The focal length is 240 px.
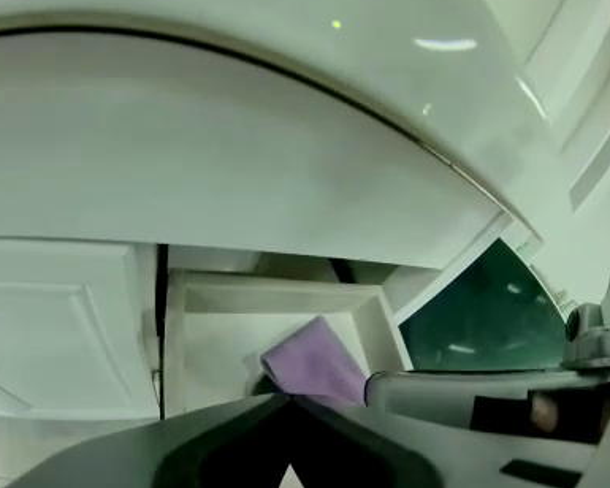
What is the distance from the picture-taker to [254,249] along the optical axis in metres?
0.138

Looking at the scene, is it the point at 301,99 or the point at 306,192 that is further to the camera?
the point at 306,192

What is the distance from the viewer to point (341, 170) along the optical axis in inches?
4.67

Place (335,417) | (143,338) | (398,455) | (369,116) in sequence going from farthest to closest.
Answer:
(143,338)
(369,116)
(335,417)
(398,455)

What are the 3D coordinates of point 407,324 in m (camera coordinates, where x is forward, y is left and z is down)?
(1.005, -0.472, 0.352)

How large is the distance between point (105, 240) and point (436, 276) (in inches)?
11.86

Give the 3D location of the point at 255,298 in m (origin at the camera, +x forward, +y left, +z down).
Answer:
(0.231, 0.049, 0.054)

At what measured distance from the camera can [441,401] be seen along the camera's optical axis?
0.083 meters

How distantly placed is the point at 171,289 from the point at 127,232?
91 mm

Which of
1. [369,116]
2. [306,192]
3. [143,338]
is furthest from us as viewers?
[143,338]

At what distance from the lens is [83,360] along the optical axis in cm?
15.3

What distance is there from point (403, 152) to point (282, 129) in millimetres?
67

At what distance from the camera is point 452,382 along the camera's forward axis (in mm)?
83

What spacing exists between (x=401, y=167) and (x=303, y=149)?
6.0 cm

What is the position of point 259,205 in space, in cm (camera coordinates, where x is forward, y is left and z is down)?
(11.7, 2.2, -1.9)

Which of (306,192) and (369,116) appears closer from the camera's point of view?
(369,116)

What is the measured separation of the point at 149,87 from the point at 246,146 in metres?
0.042

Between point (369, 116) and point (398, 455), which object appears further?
point (369, 116)

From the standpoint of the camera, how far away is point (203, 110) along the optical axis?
78 millimetres

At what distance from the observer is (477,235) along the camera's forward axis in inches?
8.85

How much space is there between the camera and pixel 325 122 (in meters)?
0.098

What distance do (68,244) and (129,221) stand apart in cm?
3.7

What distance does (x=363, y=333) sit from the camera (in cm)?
30.3
